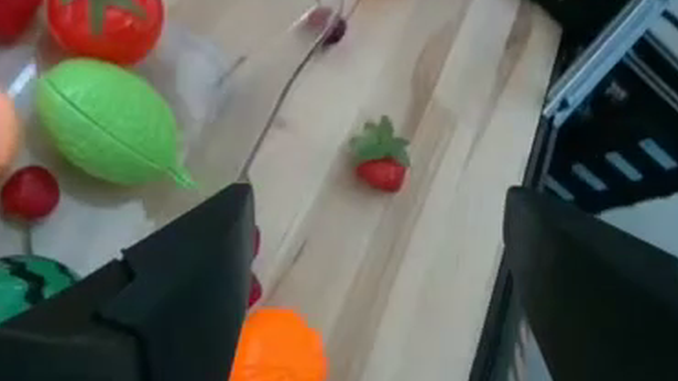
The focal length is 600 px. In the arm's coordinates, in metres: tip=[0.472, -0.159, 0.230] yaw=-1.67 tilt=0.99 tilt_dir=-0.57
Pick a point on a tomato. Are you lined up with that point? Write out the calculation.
Tomato: at (107, 11)
Where the gripper would land if it went straight down: (86, 334)
Gap right in the picture ~ -0.028 m (measured in the arm's xy plane; from this camera angle, the point appears right of the landing spot)
Gap up in the picture ~ 0.133 m
Picture right, in the arm's axes = (cos(yaw), sin(yaw)) = (cos(-1.67), sin(-1.67)) = (-0.099, -0.995)
Picture up, in the arm's axes = (-sin(yaw), cos(yaw)) = (0.995, -0.099)
Move = gap right * picture right + gap up * picture up = -0.028 * (-0.099, -0.995) + 0.133 * (0.995, -0.099) = (0.135, 0.015) m
Target = tip + move = (0.472, -0.159) + (0.135, 0.015) = (0.607, -0.144) m
Length of the move = sqrt(0.135**2 + 0.015**2) = 0.136 m
Lined up (within 0.02 m)? 0.136 >= 0.02, so no
